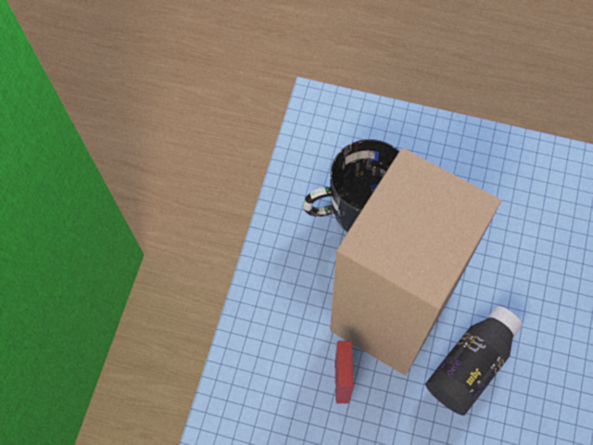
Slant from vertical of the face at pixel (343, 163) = 2°
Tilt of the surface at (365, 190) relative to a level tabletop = 0°
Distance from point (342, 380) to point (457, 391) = 11.0 centimetres
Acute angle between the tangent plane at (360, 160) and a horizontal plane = 86°
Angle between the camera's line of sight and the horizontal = 68°
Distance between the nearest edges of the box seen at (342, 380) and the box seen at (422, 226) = 1.7 centimetres
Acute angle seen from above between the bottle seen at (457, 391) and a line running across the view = 50°
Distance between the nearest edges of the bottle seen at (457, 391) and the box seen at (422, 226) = 1.9 centimetres
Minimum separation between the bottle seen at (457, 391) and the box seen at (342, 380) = 6.9 centimetres
